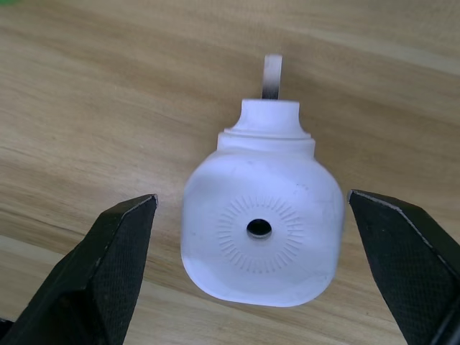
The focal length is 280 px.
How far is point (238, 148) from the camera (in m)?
0.089
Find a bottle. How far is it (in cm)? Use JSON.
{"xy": [262, 212], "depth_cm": 8.5}
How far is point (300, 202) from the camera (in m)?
0.084
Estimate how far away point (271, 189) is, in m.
0.084
